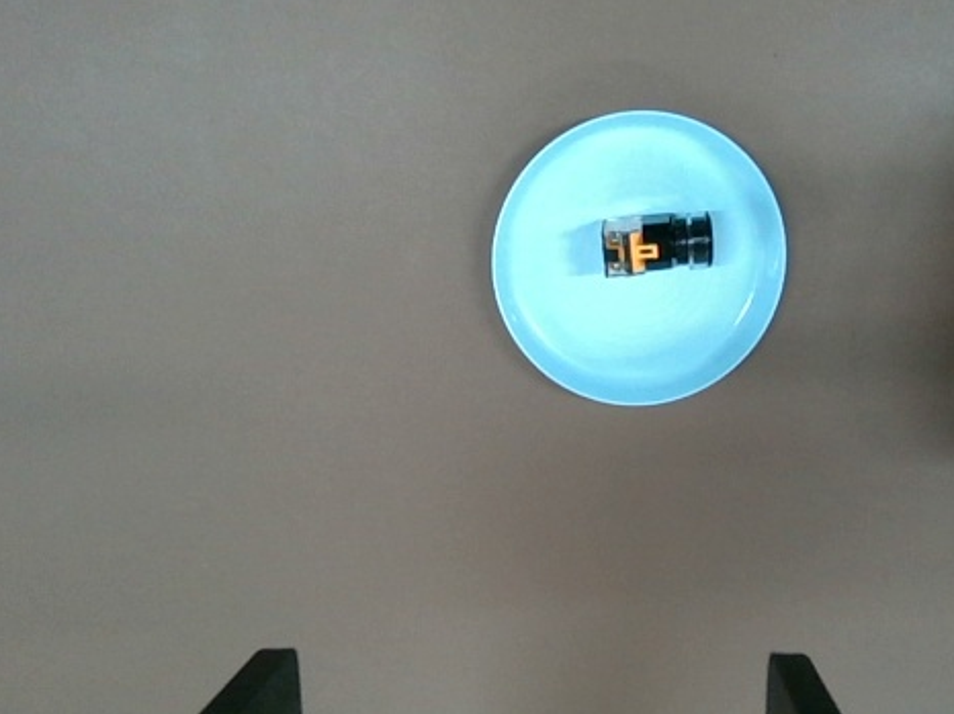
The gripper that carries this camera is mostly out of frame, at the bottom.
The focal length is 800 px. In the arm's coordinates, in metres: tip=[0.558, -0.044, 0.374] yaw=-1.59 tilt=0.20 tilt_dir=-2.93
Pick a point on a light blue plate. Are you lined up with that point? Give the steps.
Light blue plate: pixel (647, 338)
Where the gripper would land: (540, 335)
Gap right in the picture ~ 0.071 m
Gap up in the picture ~ -0.005 m
Picture right, in the arm's axes = (cos(yaw), sin(yaw)) = (cos(-1.59), sin(-1.59)) = (-0.019, -1.000)
Picture up, in the arm's axes = (-sin(yaw), cos(yaw)) = (1.000, -0.019)
Move = gap right * picture right + gap up * picture up = 0.071 * (-0.019, -1.000) + (-0.005) * (1.000, -0.019) = (-0.006, -0.071) m
Goal = tip + move = (0.558, -0.044) + (-0.006, -0.071) = (0.552, -0.115) m
Length of the move = sqrt((-0.006)**2 + (-0.071)**2) = 0.071 m
Lined up (within 0.02 m)? 0.071 >= 0.02, so no
